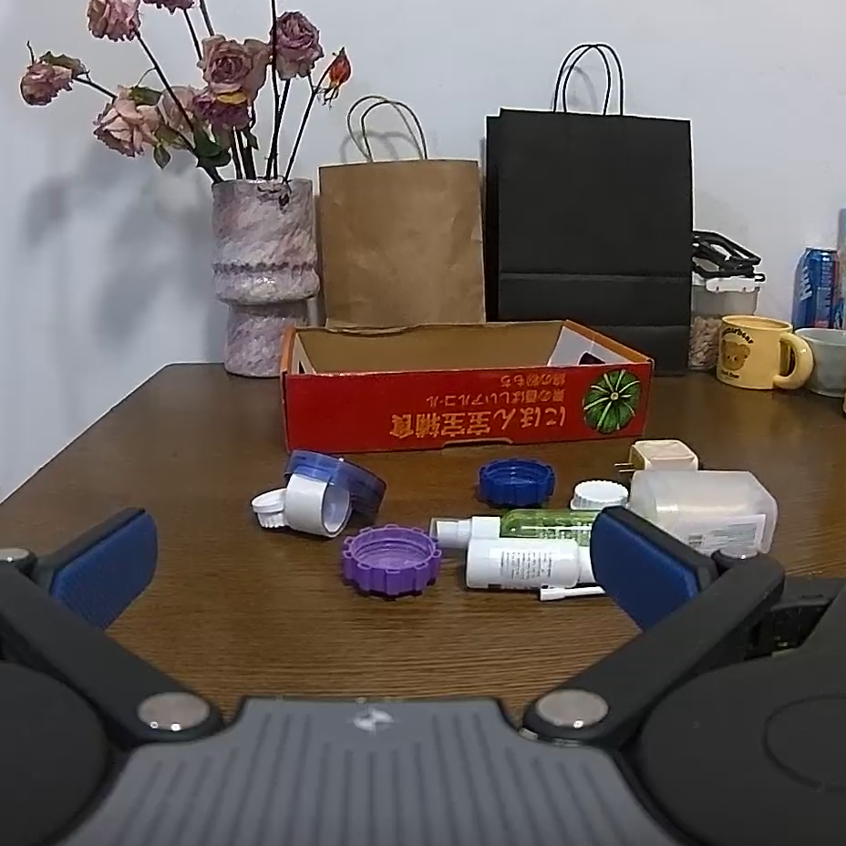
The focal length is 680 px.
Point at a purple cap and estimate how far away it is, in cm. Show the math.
Position in the image: (389, 558)
Edges: (341, 562), (440, 562)
Span in the image = 440 − 341 = 99 px
Physical span ≈ 5.3 cm
Depth = focal length × physical span ÷ span in the image = 680 × 5.3 ÷ 99 = 36.4 cm
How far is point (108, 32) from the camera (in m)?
0.688
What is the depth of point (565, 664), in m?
0.283
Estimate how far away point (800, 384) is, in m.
0.688
